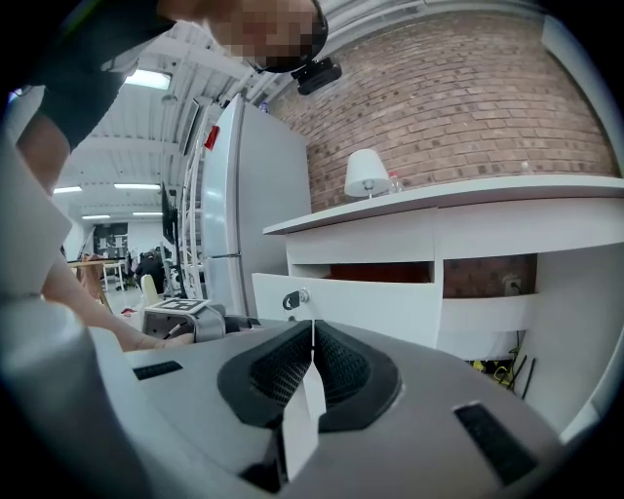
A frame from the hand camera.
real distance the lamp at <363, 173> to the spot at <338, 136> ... 522 millimeters
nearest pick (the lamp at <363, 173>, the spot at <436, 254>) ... the spot at <436, 254>
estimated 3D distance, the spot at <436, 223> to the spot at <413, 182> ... 601 millimeters
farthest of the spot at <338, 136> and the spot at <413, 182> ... the spot at <338, 136>
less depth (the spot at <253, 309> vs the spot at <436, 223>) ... the spot at <436, 223>
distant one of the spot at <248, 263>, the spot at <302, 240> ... the spot at <248, 263>
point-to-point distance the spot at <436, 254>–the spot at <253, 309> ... 636 millimeters
